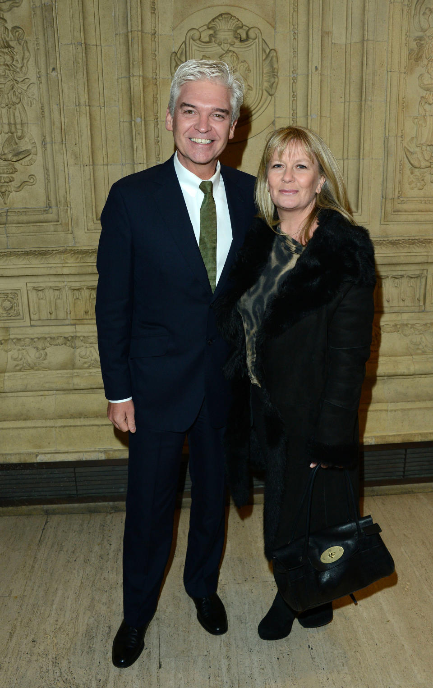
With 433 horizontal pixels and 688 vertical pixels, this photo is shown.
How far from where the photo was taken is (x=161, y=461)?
7.20ft

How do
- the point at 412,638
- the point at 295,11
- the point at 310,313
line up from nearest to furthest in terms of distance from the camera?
the point at 310,313, the point at 412,638, the point at 295,11

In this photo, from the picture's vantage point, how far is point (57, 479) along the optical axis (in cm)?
333

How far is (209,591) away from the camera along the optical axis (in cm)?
249

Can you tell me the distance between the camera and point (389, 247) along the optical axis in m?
3.43

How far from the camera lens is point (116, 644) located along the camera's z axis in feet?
7.47

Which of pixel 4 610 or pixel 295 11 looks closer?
pixel 4 610

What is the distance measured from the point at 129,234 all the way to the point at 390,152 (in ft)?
6.80

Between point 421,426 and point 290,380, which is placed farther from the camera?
point 421,426

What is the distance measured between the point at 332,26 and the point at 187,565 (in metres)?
3.00

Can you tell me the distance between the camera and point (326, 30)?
10.3 feet

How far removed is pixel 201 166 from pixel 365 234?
2.16ft

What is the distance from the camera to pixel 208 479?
2324 millimetres

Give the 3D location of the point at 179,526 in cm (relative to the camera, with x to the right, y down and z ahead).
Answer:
(-21, 105, 315)

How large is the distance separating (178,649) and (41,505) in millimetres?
1341

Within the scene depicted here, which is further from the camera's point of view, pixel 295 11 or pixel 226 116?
pixel 295 11

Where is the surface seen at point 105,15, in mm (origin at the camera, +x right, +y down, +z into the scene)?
(-617, -1833, 3064)

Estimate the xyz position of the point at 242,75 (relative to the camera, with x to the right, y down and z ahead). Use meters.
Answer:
(0.15, -1.55, 3.16)

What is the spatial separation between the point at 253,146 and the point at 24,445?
229cm

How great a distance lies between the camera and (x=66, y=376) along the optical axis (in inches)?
136

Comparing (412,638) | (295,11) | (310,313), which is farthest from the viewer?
(295,11)

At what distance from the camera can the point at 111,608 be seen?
253 cm

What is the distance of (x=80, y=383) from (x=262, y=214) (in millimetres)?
1845
